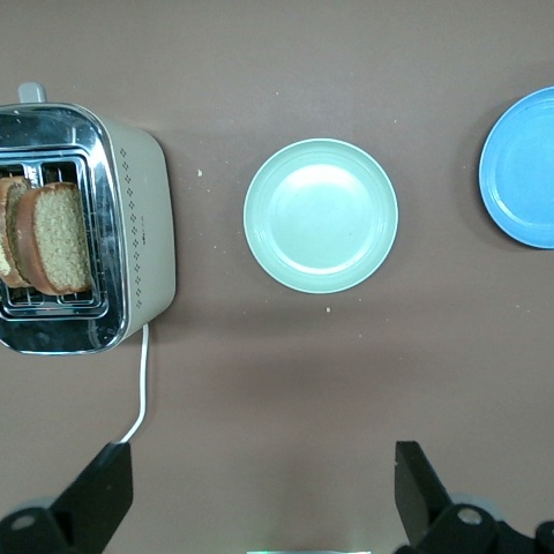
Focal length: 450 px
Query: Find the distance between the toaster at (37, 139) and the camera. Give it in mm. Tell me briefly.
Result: Estimated at 419 mm.
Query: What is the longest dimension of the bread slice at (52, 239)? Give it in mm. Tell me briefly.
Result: Around 101 mm, longest side.
